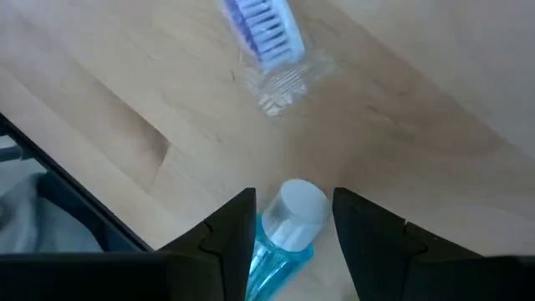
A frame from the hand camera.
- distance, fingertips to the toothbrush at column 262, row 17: 6.7 cm
